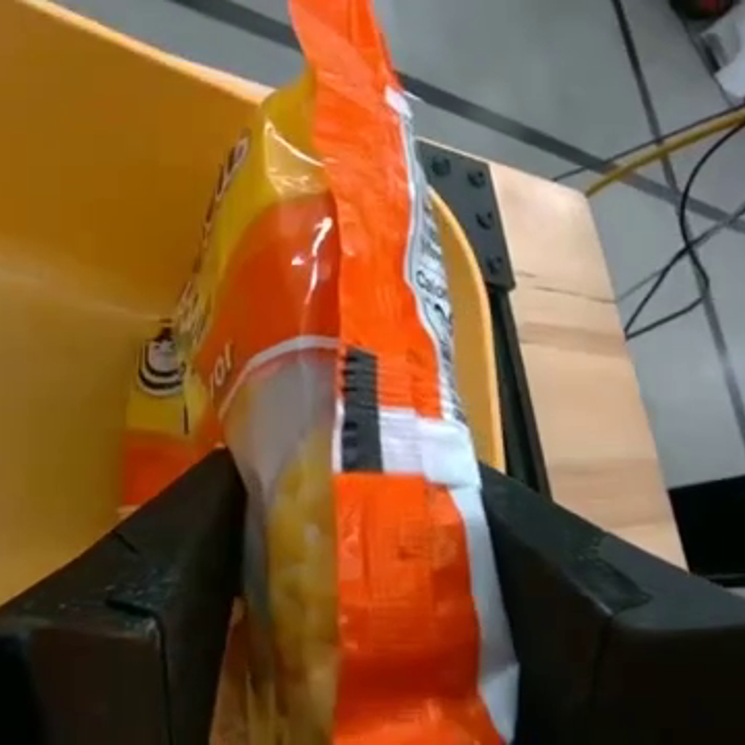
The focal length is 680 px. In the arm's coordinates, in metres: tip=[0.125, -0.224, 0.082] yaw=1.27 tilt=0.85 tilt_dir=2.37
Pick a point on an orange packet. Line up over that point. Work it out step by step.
Orange packet: pixel (352, 414)
Spot straight below the gripper: (354, 482)
Offset right in the picture ≈ -0.016 m
Offset up in the picture ≈ 0.001 m
Picture right, in the arm's axes = (cos(yaw), sin(yaw)) = (cos(1.27), sin(1.27)) = (0.296, 0.955)
Picture up, in the arm's axes = (-sin(yaw), cos(yaw)) = (-0.955, 0.296)
Move = offset right · picture right + offset up · picture up = -0.016 · (0.296, 0.955) + 0.001 · (-0.955, 0.296) = (-0.006, -0.015) m
New position = tip + move = (0.125, -0.224) + (-0.006, -0.015) = (0.119, -0.239) m
Length of the move = √((-0.006)² + (-0.015)²) = 0.016 m
Lined up to begin with (within 0.02 m)? 0.016 < 0.02, so yes
